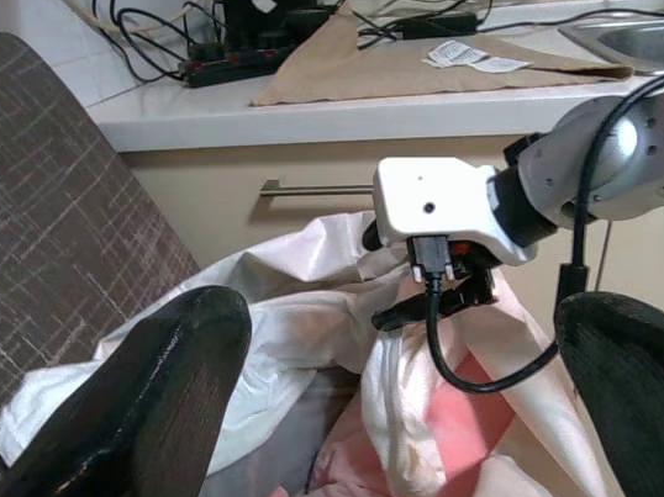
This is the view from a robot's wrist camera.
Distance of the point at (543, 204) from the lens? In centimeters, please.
26.1 cm
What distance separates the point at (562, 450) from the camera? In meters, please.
0.301 m
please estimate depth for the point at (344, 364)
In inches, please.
17.1 in
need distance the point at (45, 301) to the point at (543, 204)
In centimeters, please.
40.0 cm
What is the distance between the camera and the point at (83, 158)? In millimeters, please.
511 mm
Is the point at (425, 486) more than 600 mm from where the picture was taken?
nope
